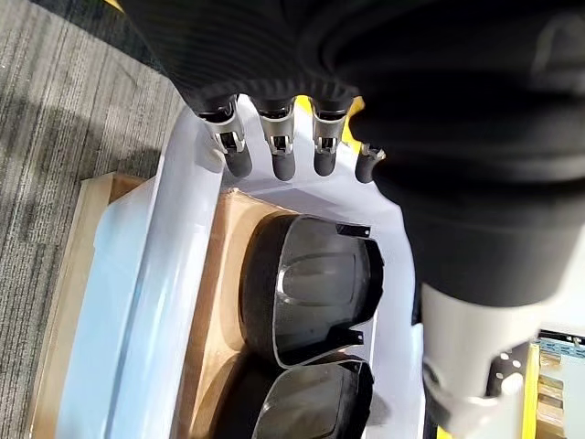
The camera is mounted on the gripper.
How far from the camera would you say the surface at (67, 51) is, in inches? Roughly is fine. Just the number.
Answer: 20
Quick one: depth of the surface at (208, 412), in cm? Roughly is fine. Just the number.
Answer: 24
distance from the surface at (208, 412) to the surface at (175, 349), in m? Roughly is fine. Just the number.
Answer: 0.14
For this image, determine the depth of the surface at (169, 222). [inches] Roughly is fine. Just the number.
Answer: 6
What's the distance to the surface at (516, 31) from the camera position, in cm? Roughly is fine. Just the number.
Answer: 4
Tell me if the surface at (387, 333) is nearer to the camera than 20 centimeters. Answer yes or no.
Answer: no
